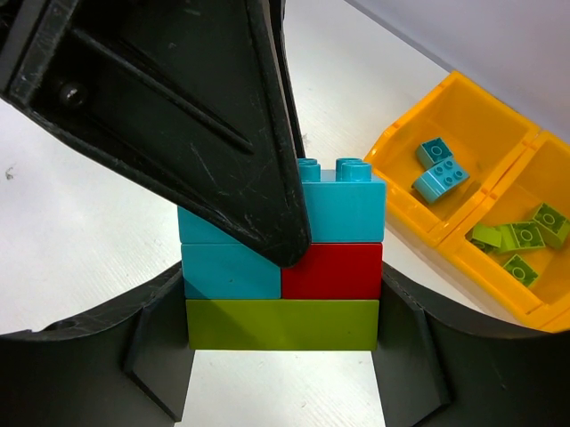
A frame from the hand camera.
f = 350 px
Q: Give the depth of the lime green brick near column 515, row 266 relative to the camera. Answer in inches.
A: 15.0in
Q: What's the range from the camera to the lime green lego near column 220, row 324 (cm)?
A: 11.6cm
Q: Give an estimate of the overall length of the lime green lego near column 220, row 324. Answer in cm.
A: 6.4cm
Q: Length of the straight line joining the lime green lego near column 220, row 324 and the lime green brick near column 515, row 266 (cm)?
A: 38.3cm
